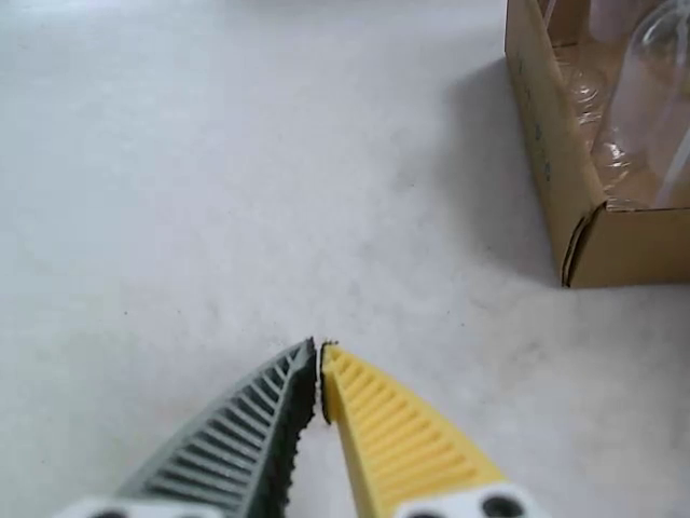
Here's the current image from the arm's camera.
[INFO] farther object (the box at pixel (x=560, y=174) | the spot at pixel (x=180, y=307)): the spot at pixel (x=180, y=307)
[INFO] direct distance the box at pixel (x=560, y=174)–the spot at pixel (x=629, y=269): 5cm
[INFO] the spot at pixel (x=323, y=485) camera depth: 18cm
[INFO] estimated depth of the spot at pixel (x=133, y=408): 21cm
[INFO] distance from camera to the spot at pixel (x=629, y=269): 19cm
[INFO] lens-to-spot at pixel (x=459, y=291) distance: 21cm
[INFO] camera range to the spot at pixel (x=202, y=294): 24cm
